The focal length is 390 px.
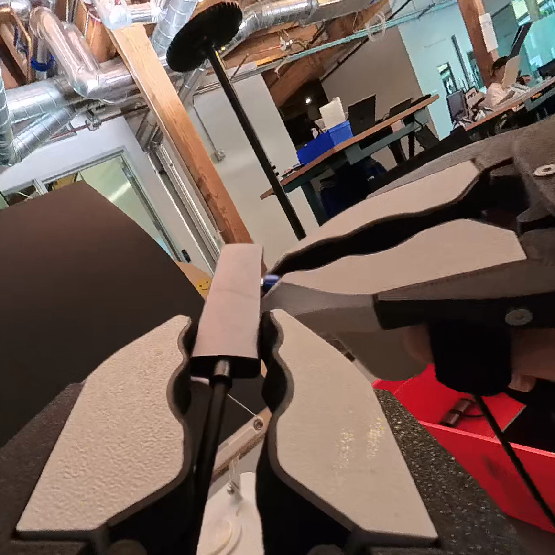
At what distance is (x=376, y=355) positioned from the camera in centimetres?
15.5

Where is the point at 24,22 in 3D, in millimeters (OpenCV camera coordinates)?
(-1948, -1866, 3111)

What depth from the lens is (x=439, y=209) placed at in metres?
0.151

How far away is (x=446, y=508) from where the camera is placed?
0.064 m

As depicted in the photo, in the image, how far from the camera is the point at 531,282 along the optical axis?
4.30 inches

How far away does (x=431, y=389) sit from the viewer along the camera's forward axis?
1.619 ft

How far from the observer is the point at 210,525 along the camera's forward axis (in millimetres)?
458

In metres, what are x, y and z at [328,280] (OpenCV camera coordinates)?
(0.017, 0.004, 0.143)

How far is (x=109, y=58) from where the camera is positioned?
365.6 cm

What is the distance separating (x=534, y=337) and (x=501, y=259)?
0.034 meters

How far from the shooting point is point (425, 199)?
15.9 centimetres

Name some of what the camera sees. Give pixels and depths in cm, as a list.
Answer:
- black pole stand (257, 143): 209.3 cm
- slim grey hub (231, 297): 14.3 cm
